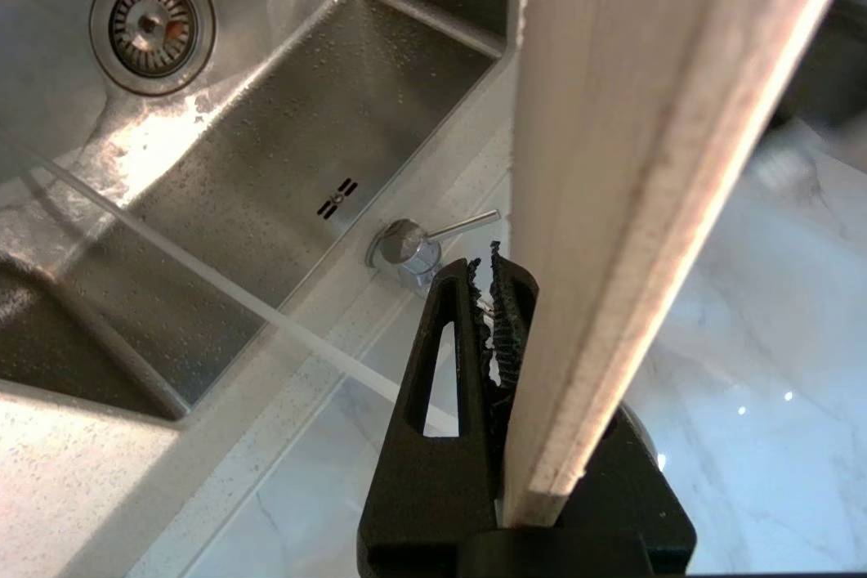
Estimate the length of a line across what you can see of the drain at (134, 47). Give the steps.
Physical size: about 10.7 cm
Endpoints: (93, 47), (210, 47)
Size in the image = 210 - 93 = 117 px
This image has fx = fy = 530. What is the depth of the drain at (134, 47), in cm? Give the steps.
Depth = focal length * physical size / size in the image = 530 * 10.7 / 117 = 48.5 cm
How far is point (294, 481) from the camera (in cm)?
54.6
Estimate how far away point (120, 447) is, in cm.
39.1
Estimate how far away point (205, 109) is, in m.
0.541
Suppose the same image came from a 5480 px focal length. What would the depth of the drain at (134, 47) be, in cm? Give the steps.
Depth = focal length * physical size / size in the image = 5480 * 10.7 / 117 = 501.2 cm
